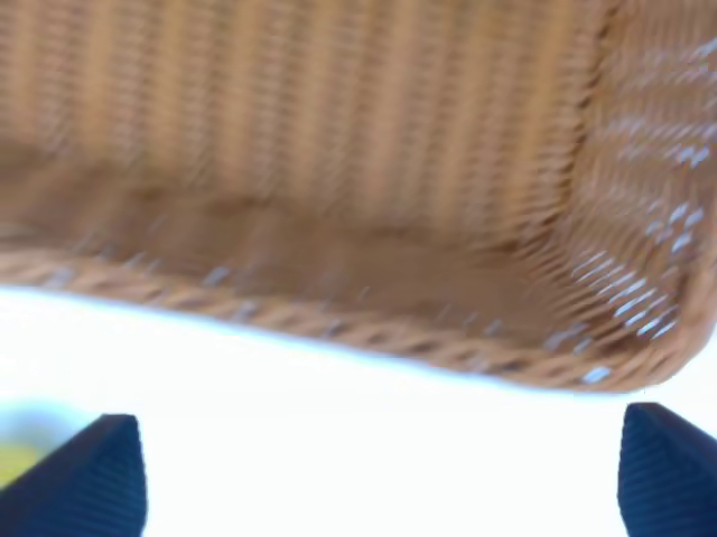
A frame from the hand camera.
the surface at [149, 518] depth (from camera) (mm): 277
range to the surface at [705, 509] (mm): 95
camera depth of the surface at [583, 327] (mm): 208
the surface at [371, 511] compared to the surface at [474, 66], nearer: surface at [474, 66]
